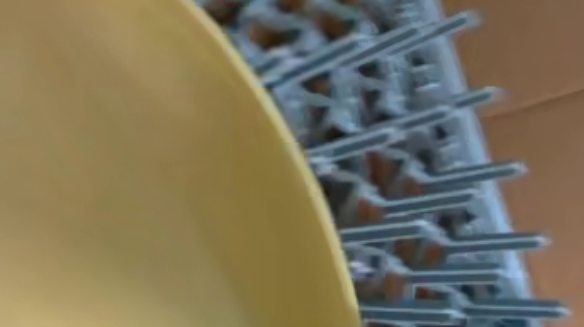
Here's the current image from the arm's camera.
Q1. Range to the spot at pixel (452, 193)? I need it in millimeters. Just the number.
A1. 424

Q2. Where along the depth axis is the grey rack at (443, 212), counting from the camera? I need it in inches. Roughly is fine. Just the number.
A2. 17

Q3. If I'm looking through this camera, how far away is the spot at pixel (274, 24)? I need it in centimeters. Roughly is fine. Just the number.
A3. 36

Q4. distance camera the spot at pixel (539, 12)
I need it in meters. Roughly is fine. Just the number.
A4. 0.43

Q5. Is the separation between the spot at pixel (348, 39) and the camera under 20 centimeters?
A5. no

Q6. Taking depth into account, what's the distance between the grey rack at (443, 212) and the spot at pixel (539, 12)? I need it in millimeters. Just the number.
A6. 181

